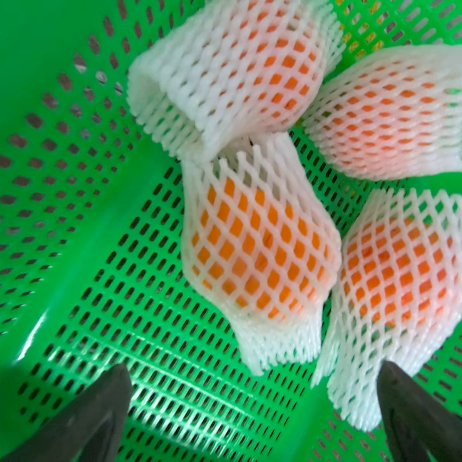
lateral delta fingertips to the perforated green basket located at (x=36, y=287)
A) 111 millimeters right
B) 111 millimeters left
Answer:
B)
by how far is the orange located at (x=251, y=244) above or below the gripper axis in the wrist cam image
A) 32 millimeters up
B) 32 millimeters down
Answer:
A)
Robot, how far up or down in your own frame do you need to shift to line up with the perforated green basket located at (x=36, y=287)?
Answer:
3 millimeters up.
What forward distance along the gripper's axis separates the fingertips from the perforated green basket located at (x=36, y=287)?
A) 21 millimeters
B) 44 millimeters
C) 15 millimeters
D) 31 millimeters
Answer:
B)
